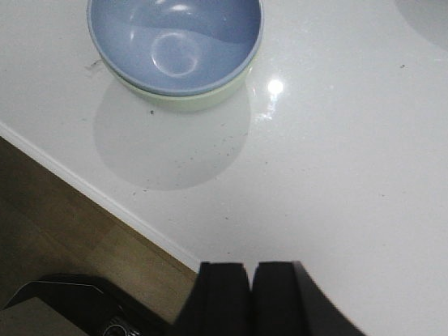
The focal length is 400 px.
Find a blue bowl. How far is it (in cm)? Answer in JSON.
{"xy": [173, 48], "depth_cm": 37.1}
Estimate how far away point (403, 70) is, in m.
0.391
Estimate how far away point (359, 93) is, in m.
0.381
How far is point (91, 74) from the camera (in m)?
0.377
